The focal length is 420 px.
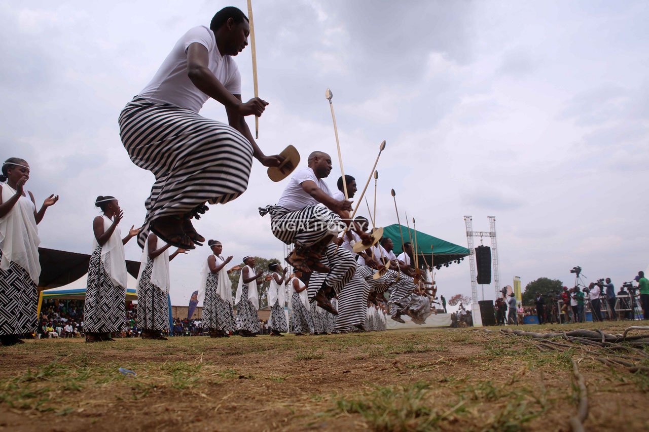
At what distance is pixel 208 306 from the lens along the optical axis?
923 centimetres

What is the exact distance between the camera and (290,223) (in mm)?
4824

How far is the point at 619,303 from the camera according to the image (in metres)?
18.0

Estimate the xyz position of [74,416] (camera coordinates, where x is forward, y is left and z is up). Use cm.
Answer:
(117, 69, -56)

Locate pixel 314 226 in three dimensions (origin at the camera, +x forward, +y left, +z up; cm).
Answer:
(465, 12, -11)

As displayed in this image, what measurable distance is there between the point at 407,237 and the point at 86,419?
1746cm

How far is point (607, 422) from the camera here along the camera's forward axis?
0.91 metres

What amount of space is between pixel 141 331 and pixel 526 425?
748cm

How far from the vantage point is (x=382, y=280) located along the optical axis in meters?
9.81

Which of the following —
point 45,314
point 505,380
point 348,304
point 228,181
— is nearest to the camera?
point 505,380

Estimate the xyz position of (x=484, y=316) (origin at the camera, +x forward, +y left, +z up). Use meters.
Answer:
(18.34, -6.99, -4.41)

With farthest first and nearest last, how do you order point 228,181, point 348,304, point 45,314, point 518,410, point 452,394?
point 45,314 > point 348,304 > point 228,181 > point 452,394 > point 518,410

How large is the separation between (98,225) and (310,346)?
3841mm

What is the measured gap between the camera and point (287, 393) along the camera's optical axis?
153cm

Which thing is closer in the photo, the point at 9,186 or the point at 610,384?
the point at 610,384

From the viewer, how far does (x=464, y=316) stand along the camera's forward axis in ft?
74.1

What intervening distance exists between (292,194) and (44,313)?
1353 centimetres

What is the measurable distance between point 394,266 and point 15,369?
9.27 meters

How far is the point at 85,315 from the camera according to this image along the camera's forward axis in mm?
5969

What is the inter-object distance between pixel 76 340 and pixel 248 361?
6.86 m

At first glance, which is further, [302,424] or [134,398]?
[134,398]

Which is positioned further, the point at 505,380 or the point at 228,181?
the point at 228,181

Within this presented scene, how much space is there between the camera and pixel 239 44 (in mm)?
2924
